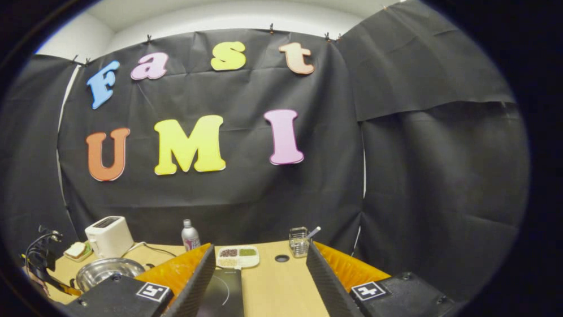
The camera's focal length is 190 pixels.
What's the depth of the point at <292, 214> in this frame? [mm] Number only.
863
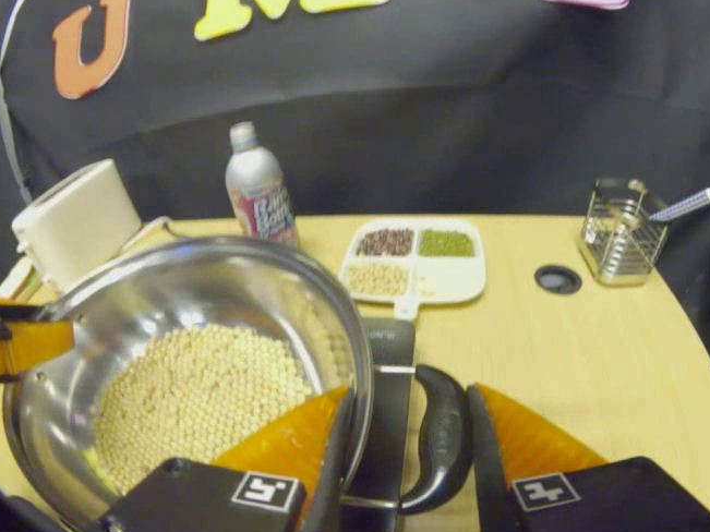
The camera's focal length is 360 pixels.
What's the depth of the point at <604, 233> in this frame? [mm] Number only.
306
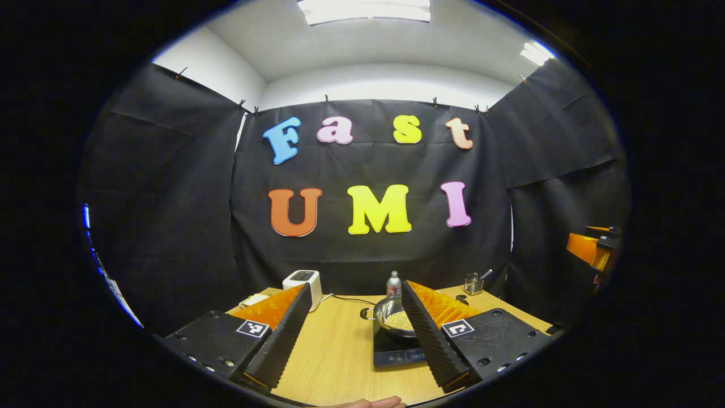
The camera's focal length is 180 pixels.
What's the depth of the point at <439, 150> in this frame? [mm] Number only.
1052
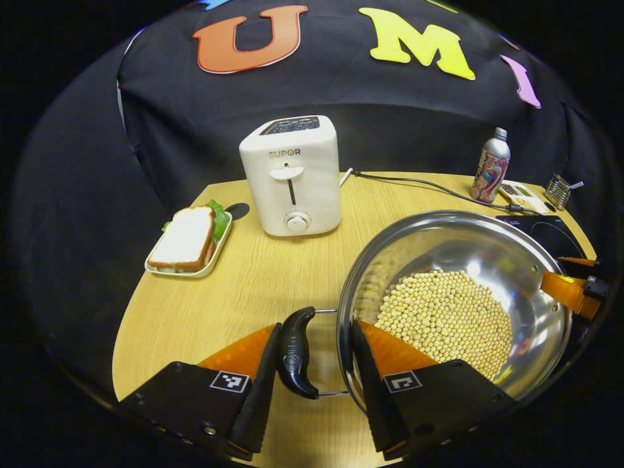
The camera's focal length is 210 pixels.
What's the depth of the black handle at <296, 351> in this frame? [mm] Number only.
110
